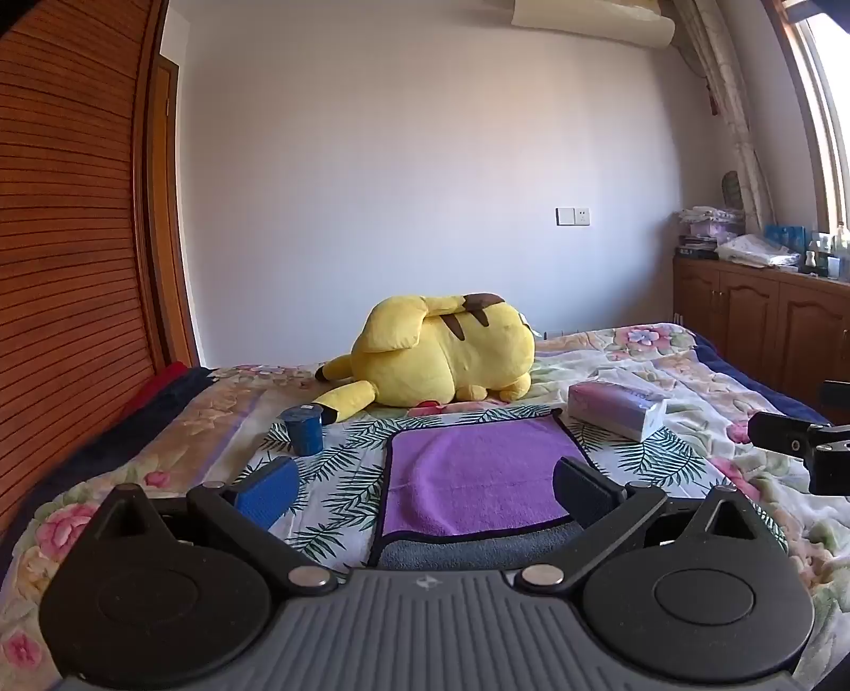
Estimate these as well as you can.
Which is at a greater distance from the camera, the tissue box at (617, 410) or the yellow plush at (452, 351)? The yellow plush is deeper.
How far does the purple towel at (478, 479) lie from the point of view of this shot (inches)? About 19.2 inches from the camera.
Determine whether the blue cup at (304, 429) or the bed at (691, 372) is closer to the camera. Should be the blue cup.
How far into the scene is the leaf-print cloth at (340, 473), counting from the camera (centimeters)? Roughly 52.8 centimeters from the viewpoint.
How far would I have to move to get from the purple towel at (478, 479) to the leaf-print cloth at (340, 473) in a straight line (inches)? Roughly 7.5 inches in a straight line.
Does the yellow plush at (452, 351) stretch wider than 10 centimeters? yes
